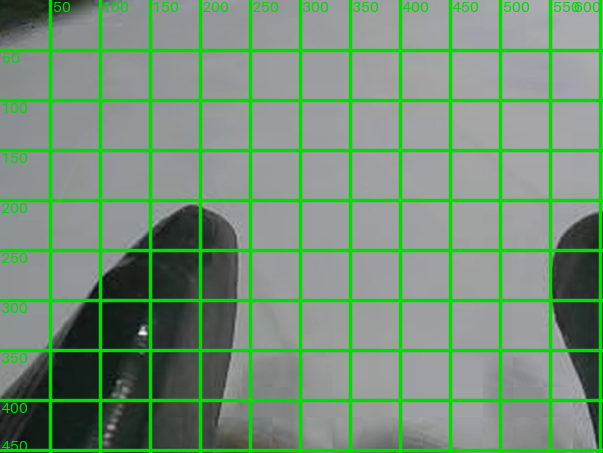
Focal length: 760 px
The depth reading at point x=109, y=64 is 14.9 inches.
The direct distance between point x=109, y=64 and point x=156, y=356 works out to 13.1 inches.
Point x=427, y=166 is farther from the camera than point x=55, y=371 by 8.7 inches.
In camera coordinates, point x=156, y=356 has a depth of 2.7 inches.
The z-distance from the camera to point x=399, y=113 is 13.2 inches.
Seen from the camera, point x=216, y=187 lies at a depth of 10.5 inches.
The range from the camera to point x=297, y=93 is 13.9 inches.
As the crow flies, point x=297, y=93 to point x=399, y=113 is 1.9 inches.
